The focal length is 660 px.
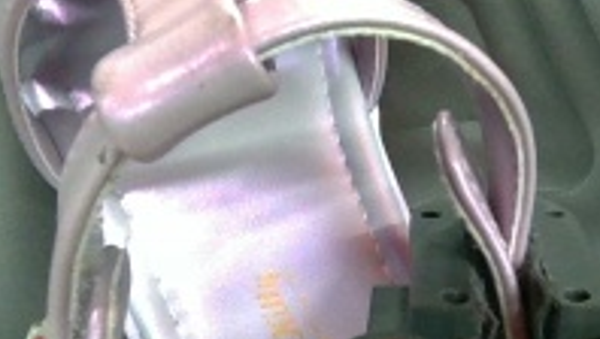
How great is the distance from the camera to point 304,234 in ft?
0.376

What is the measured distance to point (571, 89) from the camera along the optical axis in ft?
0.573

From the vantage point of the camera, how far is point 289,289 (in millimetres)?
110

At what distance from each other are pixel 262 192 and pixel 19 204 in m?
0.054

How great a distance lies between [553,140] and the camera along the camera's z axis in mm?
169

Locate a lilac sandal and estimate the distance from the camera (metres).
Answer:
(216, 246), 0.131 metres

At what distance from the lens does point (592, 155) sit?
16.7 cm

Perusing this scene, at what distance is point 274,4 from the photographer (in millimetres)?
78

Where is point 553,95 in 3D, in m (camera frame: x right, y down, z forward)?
(0.069, -0.021, 0.174)

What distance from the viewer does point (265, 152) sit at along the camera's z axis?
4.98 inches

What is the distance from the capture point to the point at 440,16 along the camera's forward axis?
182 mm

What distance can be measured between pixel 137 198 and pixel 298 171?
0.031m

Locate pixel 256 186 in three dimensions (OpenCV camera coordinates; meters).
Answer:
(-0.008, 0.003, 0.129)
